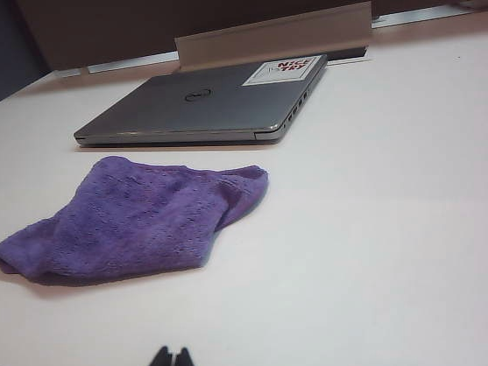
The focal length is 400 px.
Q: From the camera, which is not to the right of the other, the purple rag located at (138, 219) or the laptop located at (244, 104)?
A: The purple rag
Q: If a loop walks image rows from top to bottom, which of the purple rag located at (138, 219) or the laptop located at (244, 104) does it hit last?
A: The purple rag
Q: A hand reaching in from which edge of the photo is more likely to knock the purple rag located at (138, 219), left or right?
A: Left
